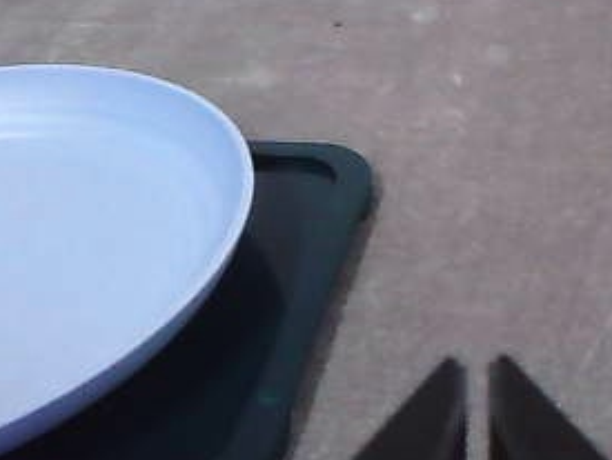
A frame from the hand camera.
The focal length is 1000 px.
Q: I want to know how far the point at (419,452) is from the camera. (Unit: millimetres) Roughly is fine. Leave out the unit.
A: 98
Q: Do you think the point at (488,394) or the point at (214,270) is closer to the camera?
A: point at (488,394)
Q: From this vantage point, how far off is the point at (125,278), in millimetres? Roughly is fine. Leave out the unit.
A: 329
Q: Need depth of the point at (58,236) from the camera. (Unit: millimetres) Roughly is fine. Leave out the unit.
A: 350
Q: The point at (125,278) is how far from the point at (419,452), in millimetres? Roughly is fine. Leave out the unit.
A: 241
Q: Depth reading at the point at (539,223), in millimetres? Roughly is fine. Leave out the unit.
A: 336
